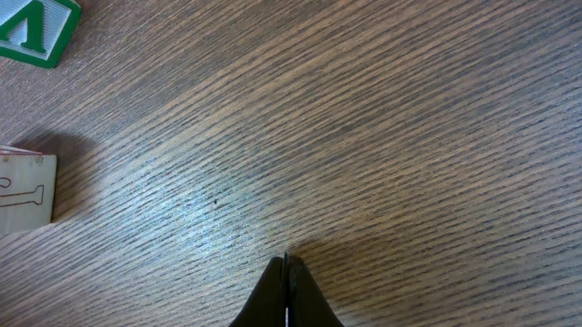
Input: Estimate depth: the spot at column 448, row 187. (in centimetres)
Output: The depth is 9.4 centimetres.
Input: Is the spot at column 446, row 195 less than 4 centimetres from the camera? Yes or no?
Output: No
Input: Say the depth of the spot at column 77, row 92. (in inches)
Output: It's 5.1 inches away.
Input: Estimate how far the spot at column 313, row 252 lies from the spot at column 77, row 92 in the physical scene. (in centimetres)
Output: Approximately 12.3 centimetres.
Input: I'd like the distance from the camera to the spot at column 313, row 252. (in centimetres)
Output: Close to 10.4 centimetres.
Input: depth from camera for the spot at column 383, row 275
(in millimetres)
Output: Roughly 98 millimetres from the viewpoint.
